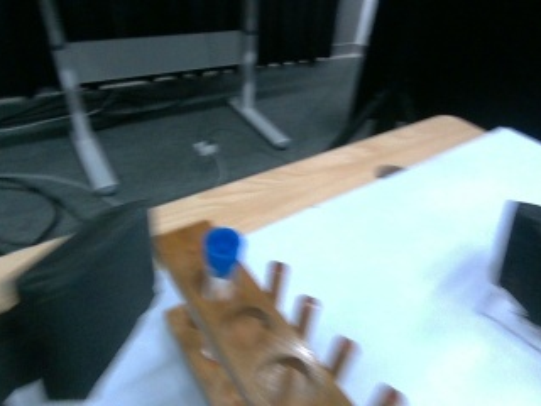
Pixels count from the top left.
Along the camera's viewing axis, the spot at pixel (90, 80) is 146.8 centimeters out.
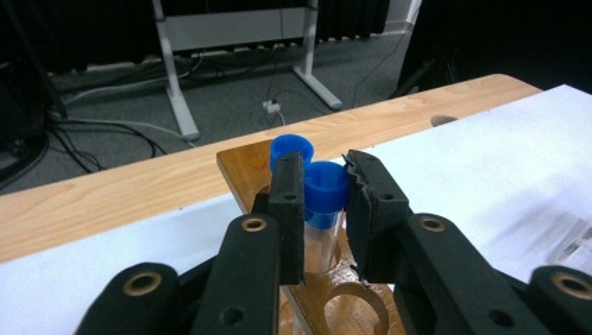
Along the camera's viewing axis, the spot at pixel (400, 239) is 7.2 centimeters out.
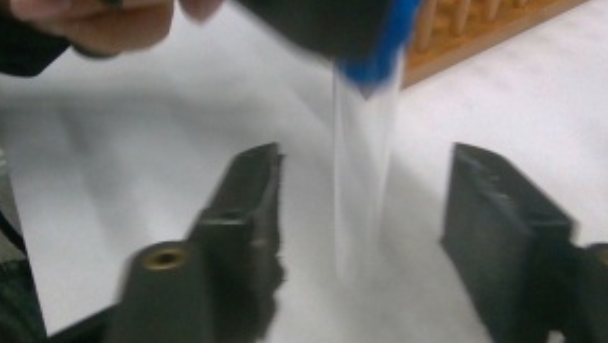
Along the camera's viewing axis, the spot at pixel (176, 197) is 25.6 centimeters out.
